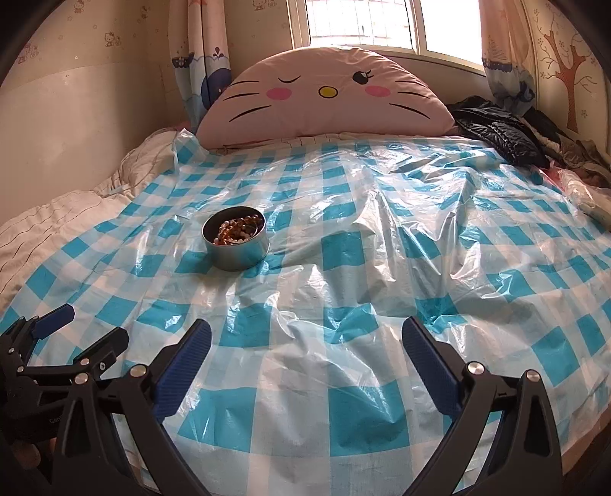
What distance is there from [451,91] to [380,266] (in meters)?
1.23

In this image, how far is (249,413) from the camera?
0.15 meters

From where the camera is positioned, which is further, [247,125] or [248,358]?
[247,125]

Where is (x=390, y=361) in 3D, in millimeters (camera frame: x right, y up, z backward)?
(68, -85, -168)

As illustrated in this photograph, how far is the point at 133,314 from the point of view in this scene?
25.4 cm

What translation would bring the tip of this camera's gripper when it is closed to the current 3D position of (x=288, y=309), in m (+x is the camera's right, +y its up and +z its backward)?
(-0.022, -0.023, -0.128)

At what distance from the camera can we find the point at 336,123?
0.81 metres

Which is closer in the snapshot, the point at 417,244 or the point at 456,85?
the point at 417,244

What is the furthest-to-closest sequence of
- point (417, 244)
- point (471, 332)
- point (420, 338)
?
point (417, 244) > point (471, 332) > point (420, 338)

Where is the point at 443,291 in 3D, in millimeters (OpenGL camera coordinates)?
(161, -42, -243)

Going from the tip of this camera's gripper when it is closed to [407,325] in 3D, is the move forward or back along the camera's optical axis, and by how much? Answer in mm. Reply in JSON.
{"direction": "back", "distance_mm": 24}

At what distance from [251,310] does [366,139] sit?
76.4cm

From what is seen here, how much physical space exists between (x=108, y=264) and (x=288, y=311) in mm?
347

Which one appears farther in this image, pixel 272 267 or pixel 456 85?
pixel 456 85

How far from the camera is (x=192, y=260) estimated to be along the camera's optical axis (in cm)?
33.5

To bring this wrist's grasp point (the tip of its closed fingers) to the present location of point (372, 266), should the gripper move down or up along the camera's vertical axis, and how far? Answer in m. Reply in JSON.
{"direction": "up", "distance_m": 0.024}

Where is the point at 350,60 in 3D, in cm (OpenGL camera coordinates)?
(18.1, 80.6, -70.7)

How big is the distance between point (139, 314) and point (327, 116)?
34.76 inches

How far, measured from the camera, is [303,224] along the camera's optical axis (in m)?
0.38

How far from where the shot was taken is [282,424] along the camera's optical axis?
0.14 m

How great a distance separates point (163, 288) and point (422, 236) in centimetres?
36.8

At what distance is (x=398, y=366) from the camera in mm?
162

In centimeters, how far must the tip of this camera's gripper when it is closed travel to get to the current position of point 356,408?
8.3

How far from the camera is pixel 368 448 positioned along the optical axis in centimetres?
11.8

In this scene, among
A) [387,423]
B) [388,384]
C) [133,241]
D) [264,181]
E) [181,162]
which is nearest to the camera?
[387,423]

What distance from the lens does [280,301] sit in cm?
26.7
